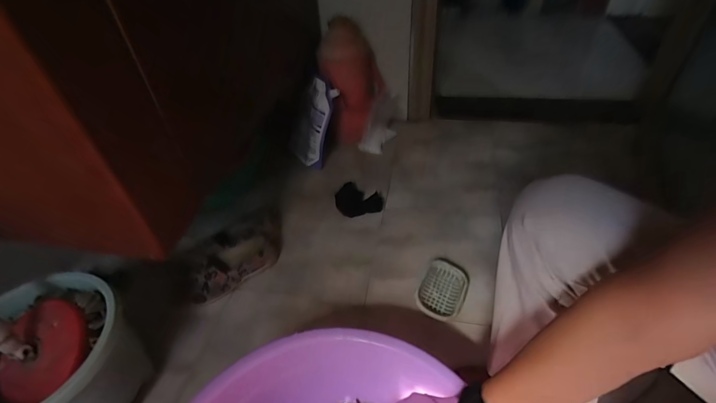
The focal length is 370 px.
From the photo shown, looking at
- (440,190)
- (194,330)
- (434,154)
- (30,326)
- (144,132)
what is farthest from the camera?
(434,154)

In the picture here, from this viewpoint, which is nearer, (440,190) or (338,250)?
(338,250)

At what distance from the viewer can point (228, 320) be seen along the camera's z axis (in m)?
0.778

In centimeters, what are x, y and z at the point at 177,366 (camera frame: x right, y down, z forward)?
(-34.7, 31.7, 71.7)

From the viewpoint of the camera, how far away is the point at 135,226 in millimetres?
496

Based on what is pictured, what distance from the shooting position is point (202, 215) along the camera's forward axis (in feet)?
3.033

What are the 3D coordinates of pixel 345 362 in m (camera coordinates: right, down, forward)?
(-0.019, 0.247, 0.572)

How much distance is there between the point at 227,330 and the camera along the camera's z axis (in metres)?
0.769

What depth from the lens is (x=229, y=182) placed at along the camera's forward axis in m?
0.968

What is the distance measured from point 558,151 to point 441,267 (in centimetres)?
58.8

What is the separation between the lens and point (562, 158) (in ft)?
3.603

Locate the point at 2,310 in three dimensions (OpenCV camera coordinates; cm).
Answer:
(-56.9, 17.4, 59.7)

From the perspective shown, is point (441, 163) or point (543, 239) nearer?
point (543, 239)

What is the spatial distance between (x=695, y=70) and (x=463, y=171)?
0.651 meters

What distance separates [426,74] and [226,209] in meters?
0.755

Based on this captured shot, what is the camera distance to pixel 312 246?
896 mm

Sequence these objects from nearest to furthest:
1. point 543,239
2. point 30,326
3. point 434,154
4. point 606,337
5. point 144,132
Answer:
point 606,337 < point 543,239 < point 30,326 < point 144,132 < point 434,154

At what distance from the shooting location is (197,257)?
2.802ft

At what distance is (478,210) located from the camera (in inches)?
38.32

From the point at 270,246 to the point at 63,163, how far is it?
0.471m

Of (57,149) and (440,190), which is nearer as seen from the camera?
(57,149)

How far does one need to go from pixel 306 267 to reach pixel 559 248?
573mm

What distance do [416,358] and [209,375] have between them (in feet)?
1.414
